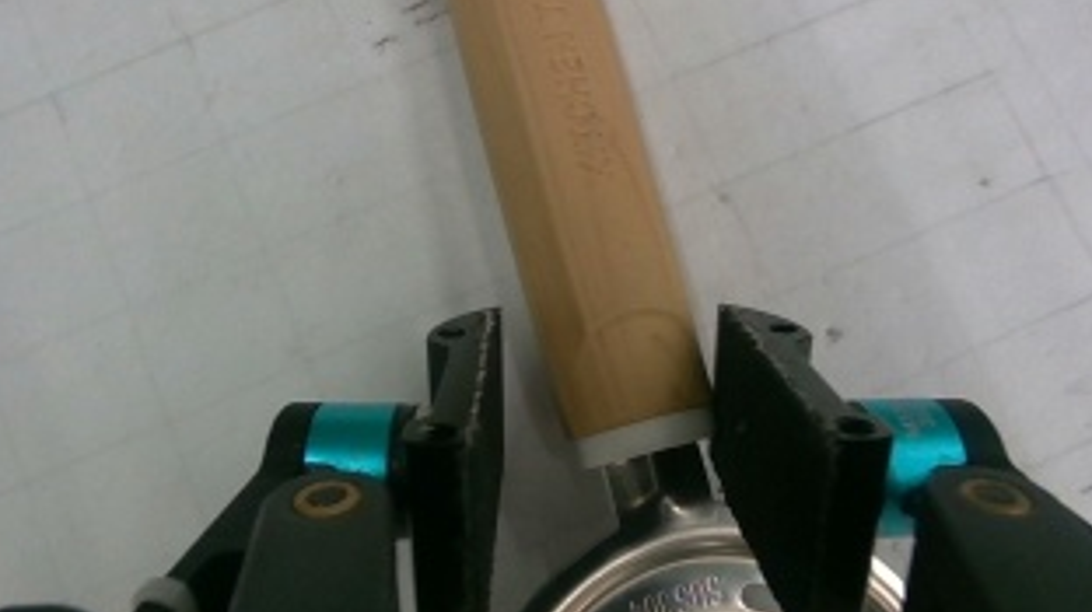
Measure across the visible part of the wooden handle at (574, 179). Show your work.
Real size: about 1.8 cm
Endpoints: (503, 200), (645, 160)
Size in pixels = sqrt((645 - 503)^2 + (200 - 160)^2) = 148 px
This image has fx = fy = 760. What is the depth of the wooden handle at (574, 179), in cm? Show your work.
Distance = focal length * real size / size in pixels = 760 * 1.8 / 148 = 9.2 cm
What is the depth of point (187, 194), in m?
0.122
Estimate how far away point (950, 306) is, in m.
0.117
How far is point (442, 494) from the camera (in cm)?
6.5
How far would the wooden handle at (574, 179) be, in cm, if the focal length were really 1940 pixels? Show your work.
Distance = focal length * real size / size in pixels = 1940 * 1.8 / 148 = 23.6 cm
